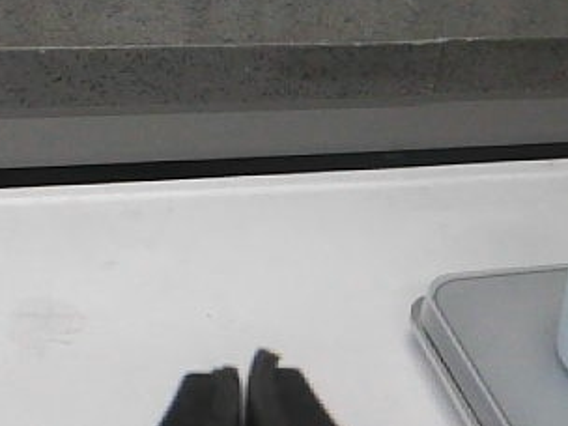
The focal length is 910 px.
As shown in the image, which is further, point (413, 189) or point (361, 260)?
point (413, 189)

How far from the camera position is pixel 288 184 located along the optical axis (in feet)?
1.992

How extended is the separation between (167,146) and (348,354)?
7.73 inches

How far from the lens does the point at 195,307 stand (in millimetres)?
495

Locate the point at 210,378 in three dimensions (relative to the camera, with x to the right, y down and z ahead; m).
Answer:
(-0.010, 0.022, 0.120)

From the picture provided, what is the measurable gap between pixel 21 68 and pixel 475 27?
0.940ft

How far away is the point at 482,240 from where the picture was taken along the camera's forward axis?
22.61 inches

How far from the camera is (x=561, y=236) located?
0.587 m

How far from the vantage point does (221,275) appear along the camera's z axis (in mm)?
520

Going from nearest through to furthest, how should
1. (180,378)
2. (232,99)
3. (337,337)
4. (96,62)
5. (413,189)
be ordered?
(180,378)
(337,337)
(96,62)
(232,99)
(413,189)

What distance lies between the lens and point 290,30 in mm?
568

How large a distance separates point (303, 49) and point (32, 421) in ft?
0.887

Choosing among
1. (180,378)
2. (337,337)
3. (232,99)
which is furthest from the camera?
(232,99)

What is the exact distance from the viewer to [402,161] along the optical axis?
64.8cm

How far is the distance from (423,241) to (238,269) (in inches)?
4.71

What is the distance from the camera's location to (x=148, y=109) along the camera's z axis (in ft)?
1.844

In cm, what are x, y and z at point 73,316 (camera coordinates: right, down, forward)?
(-11.1, 5.5, 48.0)

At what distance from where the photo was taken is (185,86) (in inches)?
21.70

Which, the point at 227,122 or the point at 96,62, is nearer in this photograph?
the point at 96,62

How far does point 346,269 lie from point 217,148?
0.422ft

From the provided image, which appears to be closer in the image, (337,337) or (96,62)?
(337,337)

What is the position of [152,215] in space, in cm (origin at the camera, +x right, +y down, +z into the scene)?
(-8.2, 0.2, 56.3)

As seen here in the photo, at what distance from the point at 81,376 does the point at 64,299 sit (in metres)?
0.059
